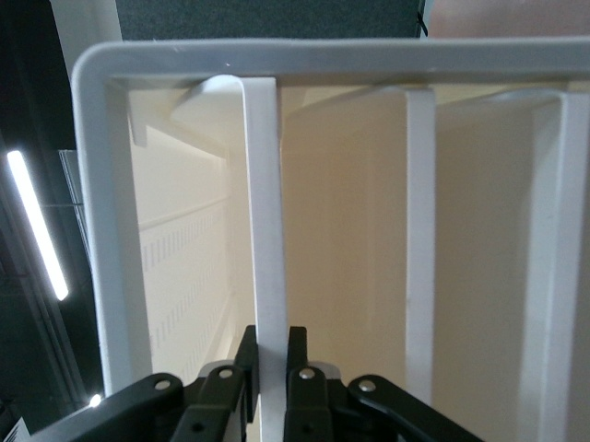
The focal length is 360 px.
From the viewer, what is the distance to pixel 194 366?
0.830 feet

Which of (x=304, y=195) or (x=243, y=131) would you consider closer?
(x=243, y=131)

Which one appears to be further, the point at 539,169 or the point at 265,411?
the point at 539,169

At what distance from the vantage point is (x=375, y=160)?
0.200 m

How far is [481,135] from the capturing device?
0.179 meters

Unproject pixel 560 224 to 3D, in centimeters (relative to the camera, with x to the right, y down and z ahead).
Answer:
(11.9, 0.0, 16.0)

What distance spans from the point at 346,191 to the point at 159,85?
0.485ft

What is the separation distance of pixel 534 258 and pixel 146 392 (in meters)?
0.181

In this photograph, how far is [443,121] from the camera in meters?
0.178

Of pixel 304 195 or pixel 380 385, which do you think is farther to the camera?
pixel 304 195

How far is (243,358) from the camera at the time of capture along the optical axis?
0.432ft

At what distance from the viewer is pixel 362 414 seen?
0.349 ft

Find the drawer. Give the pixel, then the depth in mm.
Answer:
[263, 229], 135 mm

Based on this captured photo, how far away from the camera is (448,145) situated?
0.184 m

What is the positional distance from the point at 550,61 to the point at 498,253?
0.307 feet

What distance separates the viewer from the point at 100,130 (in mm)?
137

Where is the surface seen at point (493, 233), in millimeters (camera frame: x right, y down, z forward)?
(104, 4, 188)

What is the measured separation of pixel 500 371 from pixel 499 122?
134mm
